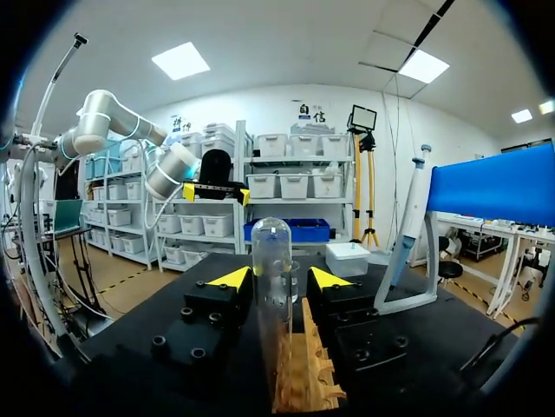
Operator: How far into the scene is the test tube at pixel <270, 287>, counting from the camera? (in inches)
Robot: 4.0 inches
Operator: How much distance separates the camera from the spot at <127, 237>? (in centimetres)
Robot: 211.8 centimetres
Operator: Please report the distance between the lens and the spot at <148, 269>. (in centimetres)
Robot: 190.6 centimetres
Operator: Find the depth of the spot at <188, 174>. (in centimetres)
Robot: 49.4 centimetres
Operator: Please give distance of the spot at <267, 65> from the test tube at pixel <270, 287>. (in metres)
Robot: 2.503 metres
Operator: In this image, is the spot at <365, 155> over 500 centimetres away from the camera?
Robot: no
